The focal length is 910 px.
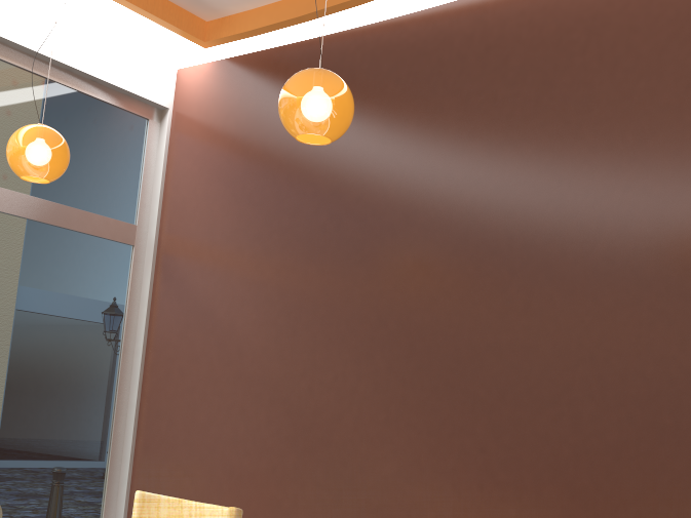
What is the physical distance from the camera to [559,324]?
4279 millimetres

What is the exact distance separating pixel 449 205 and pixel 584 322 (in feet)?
3.58

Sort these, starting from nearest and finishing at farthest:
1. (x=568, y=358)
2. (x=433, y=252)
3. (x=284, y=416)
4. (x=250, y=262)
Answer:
(x=568, y=358) → (x=433, y=252) → (x=284, y=416) → (x=250, y=262)

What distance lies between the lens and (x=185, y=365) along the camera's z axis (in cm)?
602

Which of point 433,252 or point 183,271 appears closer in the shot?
point 433,252

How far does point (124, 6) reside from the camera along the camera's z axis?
583 cm

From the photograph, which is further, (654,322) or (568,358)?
(568,358)

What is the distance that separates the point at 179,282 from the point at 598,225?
10.0 feet

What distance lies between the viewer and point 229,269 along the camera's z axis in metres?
5.94

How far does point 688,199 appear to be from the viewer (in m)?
3.87

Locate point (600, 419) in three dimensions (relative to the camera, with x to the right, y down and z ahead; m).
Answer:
(1.15, 0.72, 4.01)

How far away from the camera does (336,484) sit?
5.07m

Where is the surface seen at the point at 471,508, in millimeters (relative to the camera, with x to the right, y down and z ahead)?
(627, 1241, 4444)

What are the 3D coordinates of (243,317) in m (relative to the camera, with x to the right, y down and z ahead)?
(-0.64, 0.37, 5.78)

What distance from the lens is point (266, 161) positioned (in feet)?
19.4

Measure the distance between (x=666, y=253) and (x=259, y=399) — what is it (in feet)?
8.84

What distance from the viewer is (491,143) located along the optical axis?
15.7ft

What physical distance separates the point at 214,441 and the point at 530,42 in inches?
120

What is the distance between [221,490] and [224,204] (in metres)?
1.85

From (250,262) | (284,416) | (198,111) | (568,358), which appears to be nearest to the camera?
(568,358)

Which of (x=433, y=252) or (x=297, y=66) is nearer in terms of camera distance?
(x=433, y=252)

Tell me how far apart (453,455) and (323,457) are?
2.94ft

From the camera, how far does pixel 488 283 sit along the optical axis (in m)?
4.63
